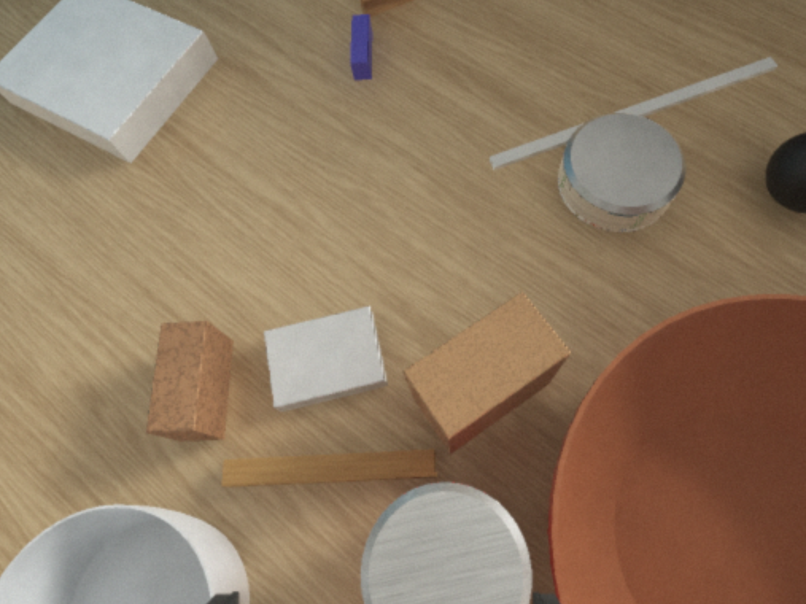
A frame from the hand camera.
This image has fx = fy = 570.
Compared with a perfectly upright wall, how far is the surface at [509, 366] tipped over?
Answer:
90 deg
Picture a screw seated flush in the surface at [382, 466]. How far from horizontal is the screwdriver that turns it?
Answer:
90 deg
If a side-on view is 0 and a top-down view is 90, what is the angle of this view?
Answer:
69 deg
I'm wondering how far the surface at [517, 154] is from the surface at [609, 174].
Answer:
3in
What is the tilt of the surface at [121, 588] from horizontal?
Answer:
0 deg
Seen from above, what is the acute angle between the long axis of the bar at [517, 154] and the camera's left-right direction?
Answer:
20 deg
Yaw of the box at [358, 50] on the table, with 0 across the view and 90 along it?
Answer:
90 deg
